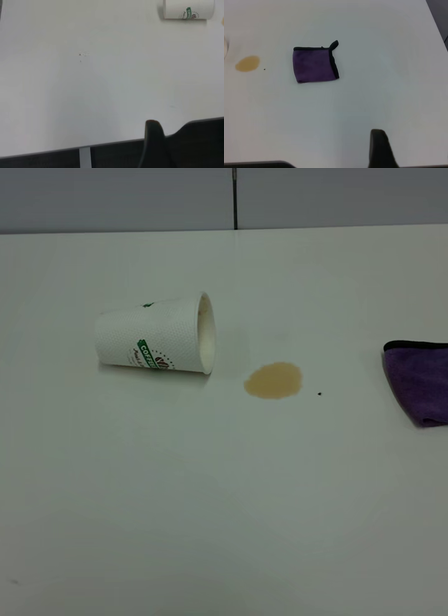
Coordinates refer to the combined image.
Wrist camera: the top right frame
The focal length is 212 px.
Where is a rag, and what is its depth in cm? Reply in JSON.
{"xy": [315, 66], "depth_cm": 57.9}
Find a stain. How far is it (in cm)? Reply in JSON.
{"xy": [247, 63], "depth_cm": 59.5}
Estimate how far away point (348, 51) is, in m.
0.617
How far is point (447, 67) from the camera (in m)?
0.584
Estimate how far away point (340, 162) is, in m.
0.454
